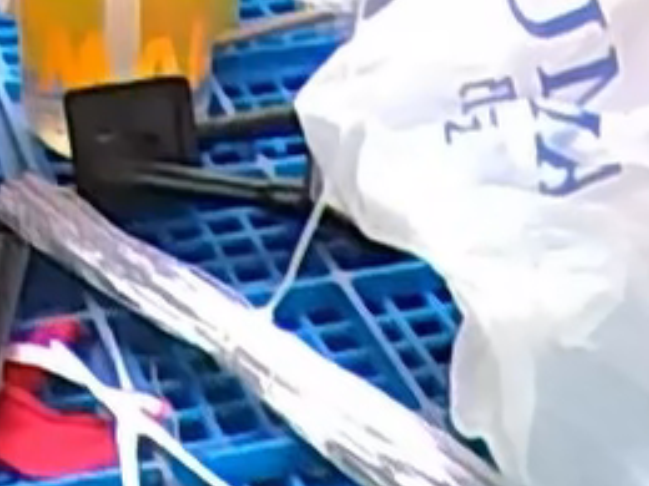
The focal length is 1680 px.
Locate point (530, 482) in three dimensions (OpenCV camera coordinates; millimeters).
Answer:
(62, 72, 507)

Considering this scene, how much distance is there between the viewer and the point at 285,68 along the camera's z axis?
756 mm

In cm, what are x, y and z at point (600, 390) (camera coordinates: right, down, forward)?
(8.7, 4.7, 53.5)

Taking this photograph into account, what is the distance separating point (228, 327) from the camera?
0.571 m

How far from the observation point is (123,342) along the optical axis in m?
0.579

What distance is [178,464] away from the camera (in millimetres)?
528

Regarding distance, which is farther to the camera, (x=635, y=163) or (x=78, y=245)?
(x=78, y=245)

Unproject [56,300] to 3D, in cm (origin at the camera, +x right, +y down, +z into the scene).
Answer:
(-9.7, 2.1, 60.3)

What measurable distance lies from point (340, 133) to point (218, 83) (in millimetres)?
210

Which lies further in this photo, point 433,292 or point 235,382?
point 433,292

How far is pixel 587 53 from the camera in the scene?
1.829 feet

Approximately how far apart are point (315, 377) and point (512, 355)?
7.8 cm

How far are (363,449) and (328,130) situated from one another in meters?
0.106

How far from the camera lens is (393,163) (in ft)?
1.742

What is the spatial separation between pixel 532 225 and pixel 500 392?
0.189ft

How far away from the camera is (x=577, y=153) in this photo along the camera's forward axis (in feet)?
1.729

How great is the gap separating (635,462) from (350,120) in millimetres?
143

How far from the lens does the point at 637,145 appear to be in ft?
1.705

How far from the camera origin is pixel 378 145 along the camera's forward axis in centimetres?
53.9
